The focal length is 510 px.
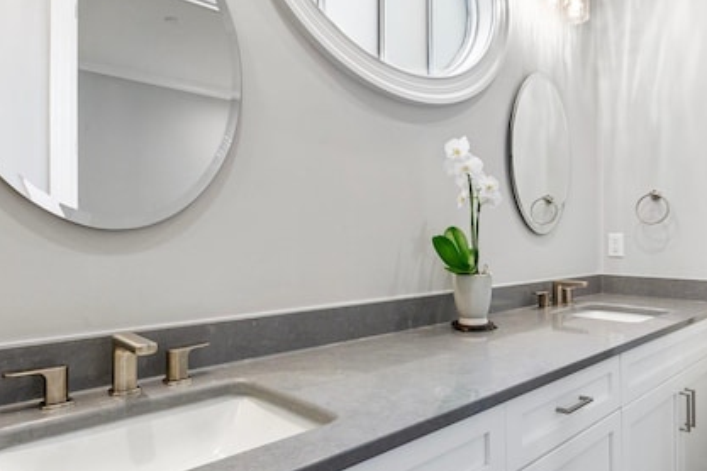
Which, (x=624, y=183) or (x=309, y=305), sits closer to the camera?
(x=309, y=305)

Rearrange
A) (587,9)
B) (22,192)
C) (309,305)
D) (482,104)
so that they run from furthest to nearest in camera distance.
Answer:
(587,9) > (482,104) > (309,305) > (22,192)

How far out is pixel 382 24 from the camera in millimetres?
1780

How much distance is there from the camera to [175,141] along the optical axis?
111cm

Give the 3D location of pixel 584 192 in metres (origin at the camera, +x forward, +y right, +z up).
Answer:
(2.47, 1.14, 0.22)

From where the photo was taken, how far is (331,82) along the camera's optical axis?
4.63ft

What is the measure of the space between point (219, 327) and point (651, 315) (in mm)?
1679

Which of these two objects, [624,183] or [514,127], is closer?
[514,127]

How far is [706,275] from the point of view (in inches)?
86.7

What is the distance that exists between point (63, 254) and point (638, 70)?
8.42 ft

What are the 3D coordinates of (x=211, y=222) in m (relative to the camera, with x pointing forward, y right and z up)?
(1.17, -0.32, 0.03)

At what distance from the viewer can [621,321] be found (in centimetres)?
184

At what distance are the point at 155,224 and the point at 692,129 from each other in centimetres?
235

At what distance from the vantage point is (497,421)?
97 cm

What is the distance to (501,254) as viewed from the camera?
6.39ft

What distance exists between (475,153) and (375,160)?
561 millimetres

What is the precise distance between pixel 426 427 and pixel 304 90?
911 millimetres

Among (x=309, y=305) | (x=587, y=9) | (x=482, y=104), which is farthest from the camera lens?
(x=587, y=9)

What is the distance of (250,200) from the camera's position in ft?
4.05

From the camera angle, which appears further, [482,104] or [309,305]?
[482,104]

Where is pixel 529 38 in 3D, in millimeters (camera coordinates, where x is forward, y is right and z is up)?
(2170, 768, 858)

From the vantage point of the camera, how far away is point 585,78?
2.52 metres

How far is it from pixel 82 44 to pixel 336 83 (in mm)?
640
